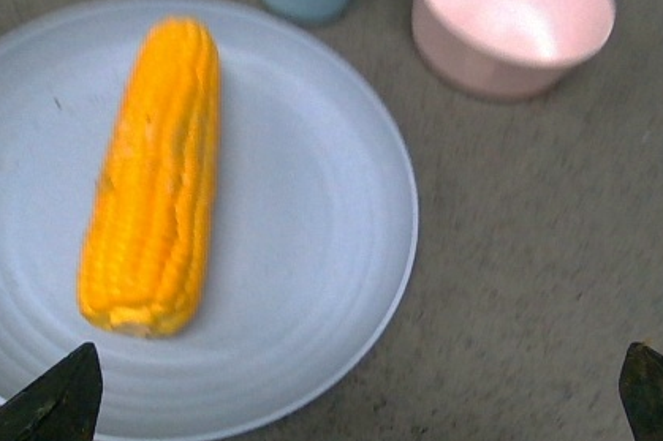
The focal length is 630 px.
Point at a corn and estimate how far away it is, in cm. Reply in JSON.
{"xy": [147, 234], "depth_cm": 24.0}
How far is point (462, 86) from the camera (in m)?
0.367
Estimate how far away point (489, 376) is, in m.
0.287
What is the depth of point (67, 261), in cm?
27.8
